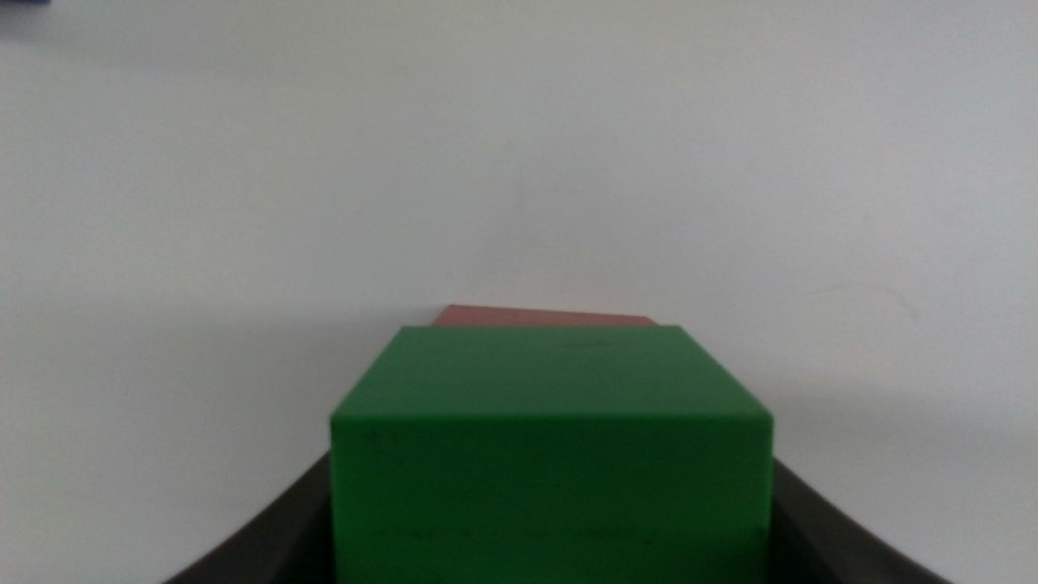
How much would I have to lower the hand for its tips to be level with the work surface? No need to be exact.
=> The drop is 0.06 m.
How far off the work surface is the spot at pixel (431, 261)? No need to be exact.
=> Its height is 0.00 m.
